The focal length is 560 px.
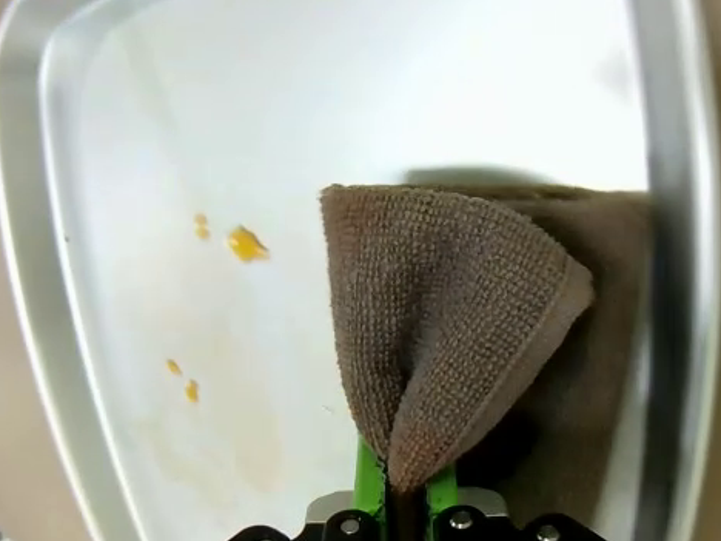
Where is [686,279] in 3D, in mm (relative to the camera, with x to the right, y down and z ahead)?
(80, 2, 123)

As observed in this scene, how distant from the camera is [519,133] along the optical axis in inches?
5.68

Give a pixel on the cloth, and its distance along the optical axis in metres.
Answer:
(446, 312), 0.113 metres

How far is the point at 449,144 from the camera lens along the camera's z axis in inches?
6.14

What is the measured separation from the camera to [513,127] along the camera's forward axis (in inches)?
5.70

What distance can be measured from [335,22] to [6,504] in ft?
1.897

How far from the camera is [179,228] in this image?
219 mm

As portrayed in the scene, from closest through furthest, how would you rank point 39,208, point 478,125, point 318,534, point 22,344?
point 318,534 → point 478,125 → point 39,208 → point 22,344

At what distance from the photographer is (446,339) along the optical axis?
0.112 metres

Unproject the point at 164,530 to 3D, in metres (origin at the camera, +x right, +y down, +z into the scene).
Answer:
(-0.115, 0.148, 0.287)

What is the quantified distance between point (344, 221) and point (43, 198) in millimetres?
208

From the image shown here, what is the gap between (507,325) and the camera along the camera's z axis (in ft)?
0.351

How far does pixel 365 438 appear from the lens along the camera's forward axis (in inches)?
4.85

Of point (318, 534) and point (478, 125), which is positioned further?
point (478, 125)

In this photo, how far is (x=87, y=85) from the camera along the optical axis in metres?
0.231

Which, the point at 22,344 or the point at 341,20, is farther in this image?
the point at 22,344

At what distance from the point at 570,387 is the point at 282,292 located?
109 millimetres

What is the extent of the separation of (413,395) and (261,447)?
0.134 metres
